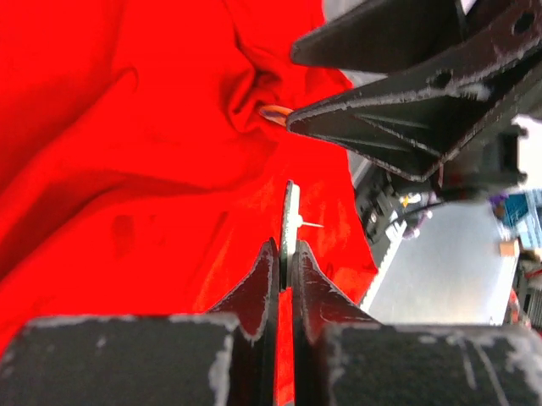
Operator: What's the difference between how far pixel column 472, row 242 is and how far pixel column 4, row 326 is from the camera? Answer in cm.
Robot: 46.9 centimetres
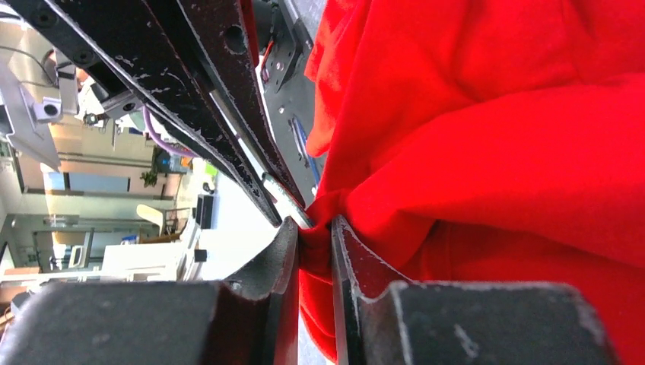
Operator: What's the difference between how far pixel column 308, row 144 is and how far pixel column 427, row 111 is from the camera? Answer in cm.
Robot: 11.6 centimetres
